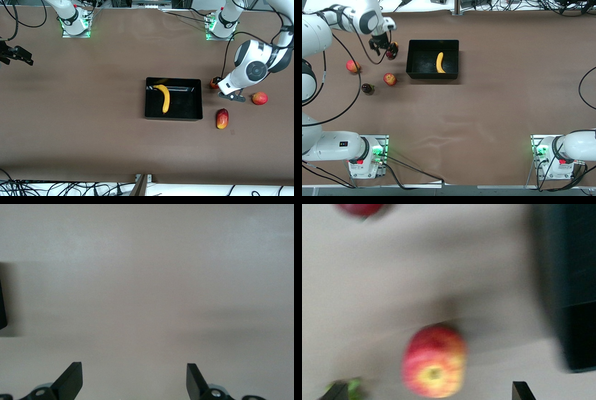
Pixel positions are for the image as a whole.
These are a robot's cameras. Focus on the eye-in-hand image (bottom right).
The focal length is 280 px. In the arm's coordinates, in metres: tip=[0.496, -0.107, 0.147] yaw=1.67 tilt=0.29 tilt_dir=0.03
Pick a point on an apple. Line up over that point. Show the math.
Apple: pixel (433, 362)
Spot straight below the gripper: (442, 288)
Error right in the image ≈ -0.007 m
Error up in the image ≈ -0.053 m
Image right, in the arm's axes = (cos(yaw), sin(yaw)) = (cos(1.67), sin(1.67)) = (-0.099, 0.995)
Image up, in the arm's axes = (-sin(yaw), cos(yaw)) = (-0.995, -0.099)
Move = error right × image right + error up × image up = -0.007 × (-0.099, 0.995) + (-0.053) × (-0.995, -0.099) = (0.053, -0.002) m
Goal = tip + move = (0.496, -0.107) + (0.053, -0.002) = (0.549, -0.109) m
Length of the move = √(0.053² + (-0.002)²) = 0.053 m
Lined up to begin with (within 0.02 m)? 0.053 ≥ 0.02, so no
